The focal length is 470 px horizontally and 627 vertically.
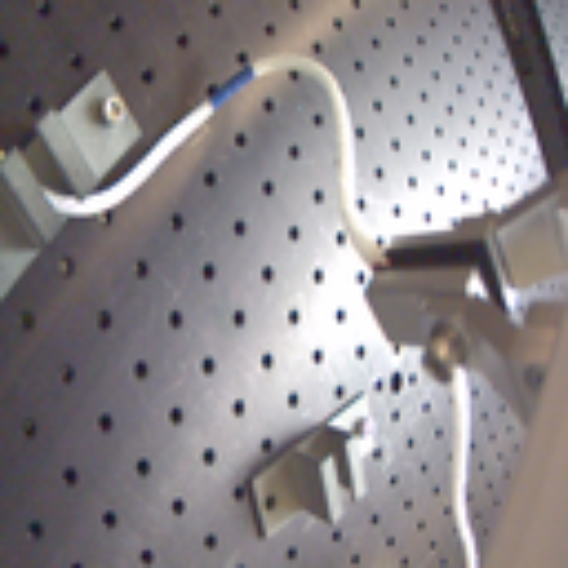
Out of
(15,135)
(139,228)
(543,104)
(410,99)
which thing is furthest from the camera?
(543,104)

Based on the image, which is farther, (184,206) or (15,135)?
(184,206)

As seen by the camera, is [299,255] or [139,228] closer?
[139,228]

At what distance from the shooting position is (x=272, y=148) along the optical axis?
0.826 feet

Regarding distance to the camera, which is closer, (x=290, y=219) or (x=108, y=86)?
(x=108, y=86)

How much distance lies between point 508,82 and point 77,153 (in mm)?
406

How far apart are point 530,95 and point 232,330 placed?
1.631 ft

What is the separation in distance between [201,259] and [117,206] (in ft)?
0.154

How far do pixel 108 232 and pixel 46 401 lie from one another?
63 mm

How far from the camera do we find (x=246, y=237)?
243 millimetres

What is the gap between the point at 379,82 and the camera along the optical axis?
30.1cm

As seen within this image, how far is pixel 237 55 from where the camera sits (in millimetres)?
244

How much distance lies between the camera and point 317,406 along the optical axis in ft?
0.896

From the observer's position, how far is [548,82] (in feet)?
1.772

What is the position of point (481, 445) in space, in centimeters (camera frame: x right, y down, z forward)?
(17.1, 10.6, 38.1)

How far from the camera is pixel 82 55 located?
19.0 centimetres

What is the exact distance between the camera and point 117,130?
0.190m

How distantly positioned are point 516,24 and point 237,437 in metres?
0.515

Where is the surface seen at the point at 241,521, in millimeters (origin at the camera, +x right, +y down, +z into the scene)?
(-25, 96, 243)

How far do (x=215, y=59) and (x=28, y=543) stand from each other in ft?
0.655

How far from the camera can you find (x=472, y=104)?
37.1 centimetres

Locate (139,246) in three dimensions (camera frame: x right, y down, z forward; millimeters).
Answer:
(-69, -14, 209)

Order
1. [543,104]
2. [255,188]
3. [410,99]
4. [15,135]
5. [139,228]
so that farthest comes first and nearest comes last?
[543,104] > [410,99] > [255,188] > [139,228] > [15,135]
